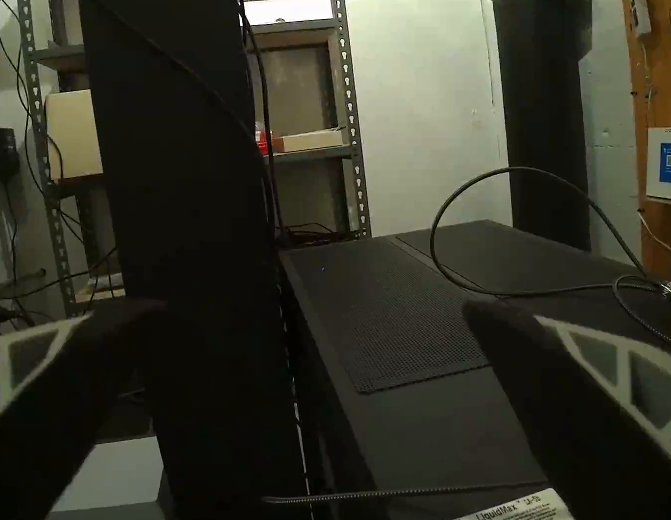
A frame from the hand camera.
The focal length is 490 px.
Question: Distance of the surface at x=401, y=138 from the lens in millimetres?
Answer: 1753 mm

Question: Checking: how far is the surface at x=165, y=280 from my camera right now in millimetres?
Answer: 435 mm

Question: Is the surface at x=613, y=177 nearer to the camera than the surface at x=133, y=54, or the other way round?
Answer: the surface at x=133, y=54

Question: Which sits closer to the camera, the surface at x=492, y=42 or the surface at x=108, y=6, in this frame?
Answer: the surface at x=108, y=6

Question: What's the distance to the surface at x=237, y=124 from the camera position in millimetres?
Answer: 411 mm

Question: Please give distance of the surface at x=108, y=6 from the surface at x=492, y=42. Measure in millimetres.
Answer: 1686 mm

